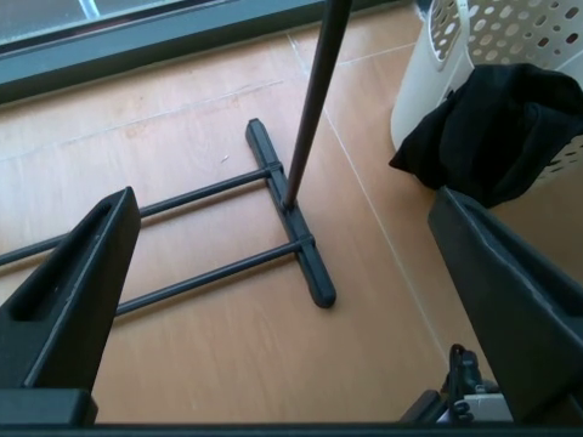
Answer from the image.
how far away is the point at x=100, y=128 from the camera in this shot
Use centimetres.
Roughly 77.5 cm.
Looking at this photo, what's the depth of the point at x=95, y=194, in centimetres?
Roughly 72.4 cm.
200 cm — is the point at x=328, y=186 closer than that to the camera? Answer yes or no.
Yes.
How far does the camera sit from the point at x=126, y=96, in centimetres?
Roughly 80.8 cm.
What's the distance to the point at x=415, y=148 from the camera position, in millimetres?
Roughly 626 mm.
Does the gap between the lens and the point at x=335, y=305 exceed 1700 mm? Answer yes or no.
No.
